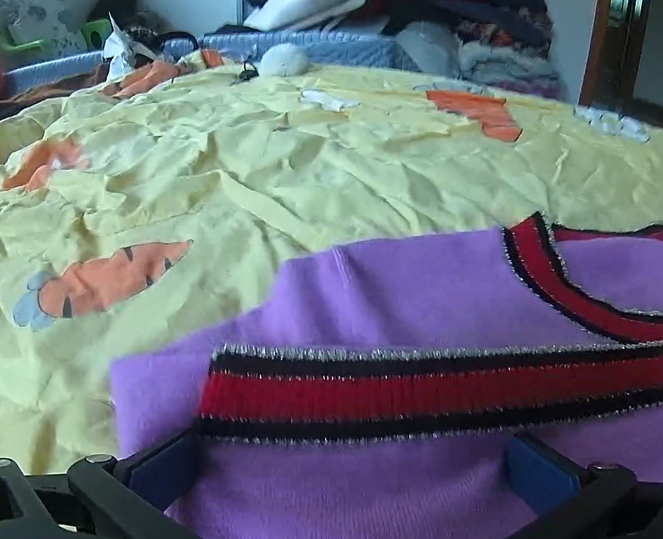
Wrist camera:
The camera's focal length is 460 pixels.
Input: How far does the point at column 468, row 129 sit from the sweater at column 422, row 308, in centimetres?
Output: 26.1
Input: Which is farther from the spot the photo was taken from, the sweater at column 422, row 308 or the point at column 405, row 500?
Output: sweater at column 422, row 308
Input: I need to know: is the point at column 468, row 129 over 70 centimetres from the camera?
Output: No
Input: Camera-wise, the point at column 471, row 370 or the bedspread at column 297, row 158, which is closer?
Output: point at column 471, row 370
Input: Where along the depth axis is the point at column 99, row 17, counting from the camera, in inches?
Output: 81.3
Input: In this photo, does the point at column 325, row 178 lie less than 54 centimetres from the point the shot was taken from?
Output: Yes
